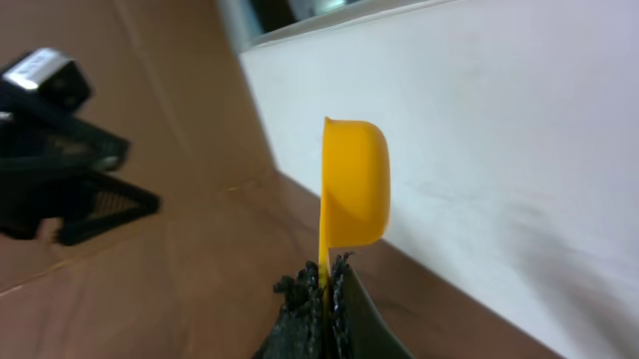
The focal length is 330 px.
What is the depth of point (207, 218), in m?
0.822
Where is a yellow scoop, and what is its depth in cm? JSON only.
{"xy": [355, 171], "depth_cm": 9.8}
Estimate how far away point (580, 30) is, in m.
0.210
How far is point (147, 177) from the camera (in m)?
0.837
